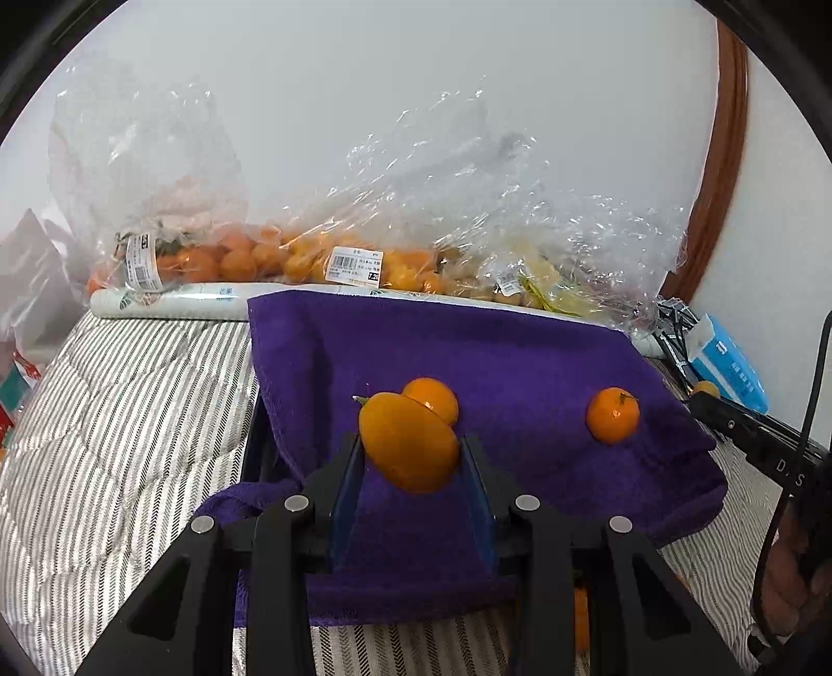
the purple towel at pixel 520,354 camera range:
27.3 centimeters
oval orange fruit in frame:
yes
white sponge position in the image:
can't see any white sponge
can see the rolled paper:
yes
